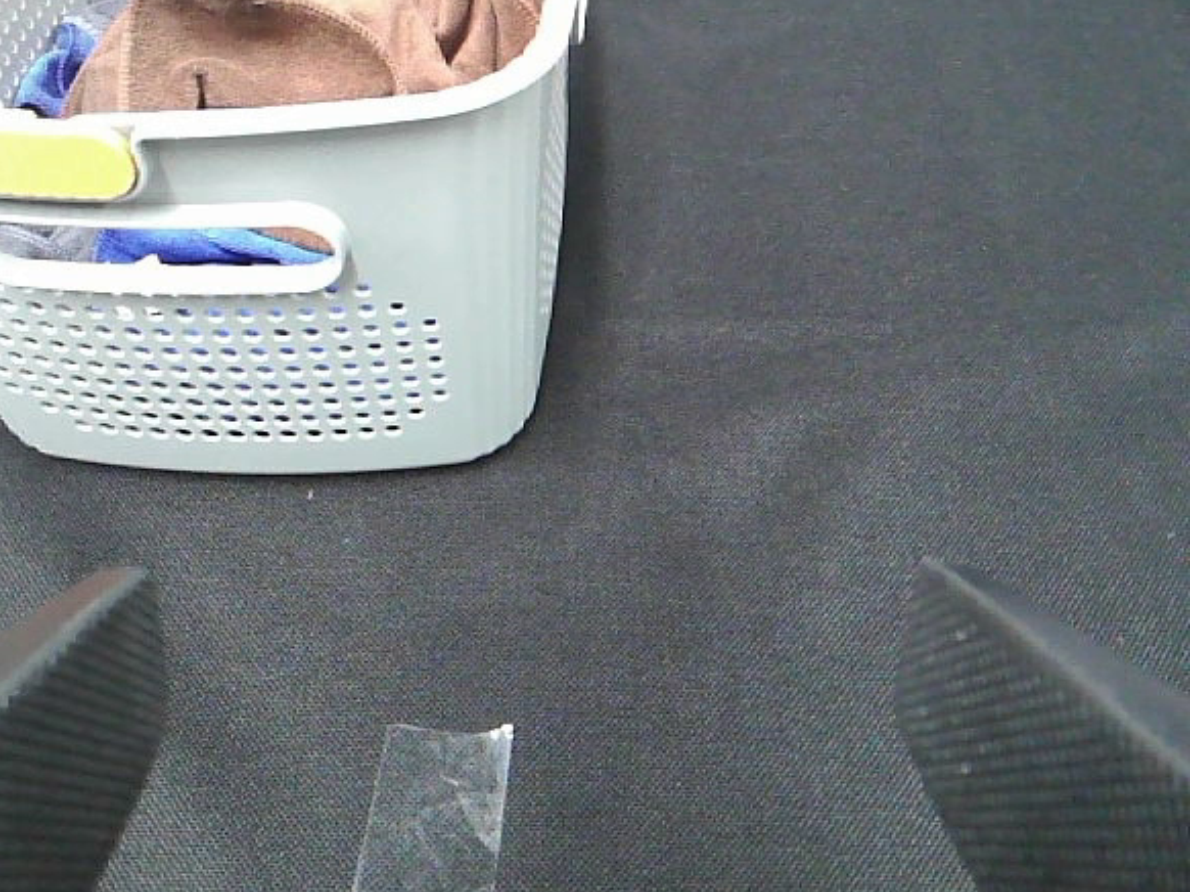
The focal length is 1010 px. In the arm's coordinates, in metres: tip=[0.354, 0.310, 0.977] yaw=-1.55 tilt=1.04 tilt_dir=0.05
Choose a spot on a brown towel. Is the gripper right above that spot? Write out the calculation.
Brown towel: at (293, 19)
Where the gripper would land: below the image
Offset right in the image ~ -0.107 m
Offset up in the image ~ 0.347 m
Image right, in the arm's axes = (cos(yaw), sin(yaw)) = (cos(-1.55), sin(-1.55)) = (0.021, -1.000)
Image up, in the arm's axes = (-sin(yaw), cos(yaw)) = (1.000, 0.021)
Move = offset right * image right + offset up * image up = -0.107 * (0.021, -1.000) + 0.347 * (1.000, 0.021) = (0.345, 0.114) m
New position = tip + move = (0.354, 0.310) + (0.345, 0.114) = (0.699, 0.424) m
Distance to move = sqrt(0.345**2 + 0.114**2) = 0.363 m
Lined up (within 0.02 m)? 0.363 >= 0.02, so no
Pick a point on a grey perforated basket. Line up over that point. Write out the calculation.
Grey perforated basket: at (293, 365)
Where the gripper would land: below the image
Offset right in the image ~ -0.088 m
Offset up in the image ~ 0.177 m
Image right, in the arm's axes = (cos(yaw), sin(yaw)) = (cos(-1.55), sin(-1.55)) = (0.021, -1.000)
Image up, in the arm's axes = (-sin(yaw), cos(yaw)) = (1.000, 0.021)
Move = offset right * image right + offset up * image up = -0.088 * (0.021, -1.000) + 0.177 * (1.000, 0.021) = (0.175, 0.092) m
New position = tip + move = (0.354, 0.310) + (0.175, 0.092) = (0.529, 0.402) m
Distance to move = sqrt(0.175**2 + 0.092**2) = 0.198 m
Lined up already (within 0.02 m)? 0.198 >= 0.02, so no
